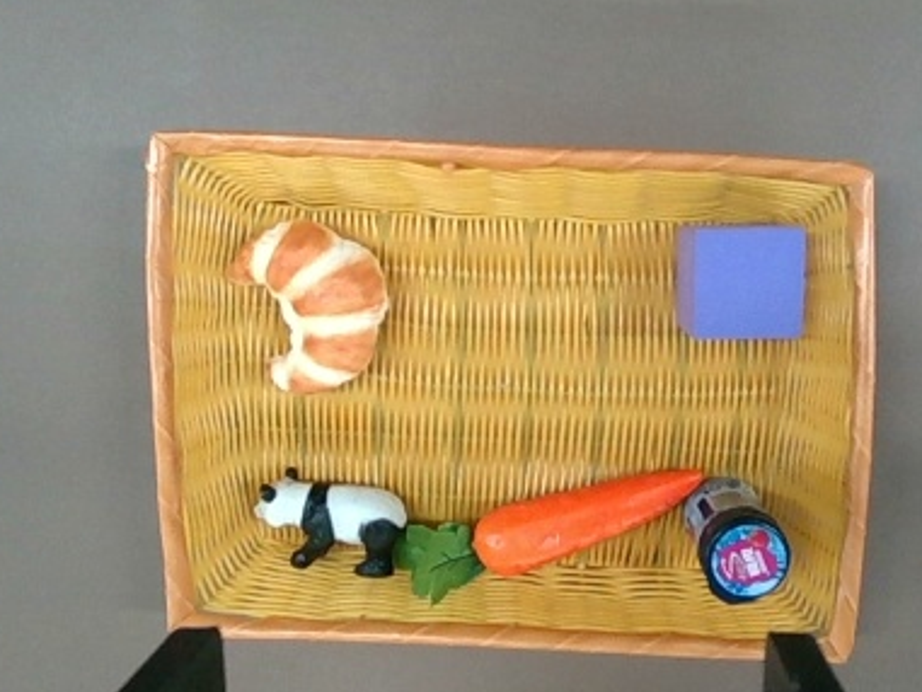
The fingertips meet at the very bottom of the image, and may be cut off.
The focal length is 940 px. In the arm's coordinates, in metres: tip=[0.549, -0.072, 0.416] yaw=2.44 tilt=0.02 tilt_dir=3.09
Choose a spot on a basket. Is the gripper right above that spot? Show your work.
Basket: at (536, 371)
Spot straight below the gripper: (528, 382)
Gap right in the image ≈ 0.005 m
Gap up in the image ≈ 0.007 m
Image right, in the arm's axes = (cos(yaw), sin(yaw)) = (cos(2.44), sin(2.44)) = (-0.764, 0.645)
Image up, in the arm's axes = (-sin(yaw), cos(yaw)) = (-0.645, -0.764)
Move = gap right × image right + gap up × image up = 0.005 × (-0.764, 0.645) + 0.007 × (-0.645, -0.764) = (-0.008, -0.002) m
New position = tip + move = (0.549, -0.072) + (-0.008, -0.002) = (0.541, -0.074) m
Length of the move = √((-0.008)² + (-0.002)²) = 0.008 m
Lined up (within 0.02 m)? 0.008 < 0.02, so yes
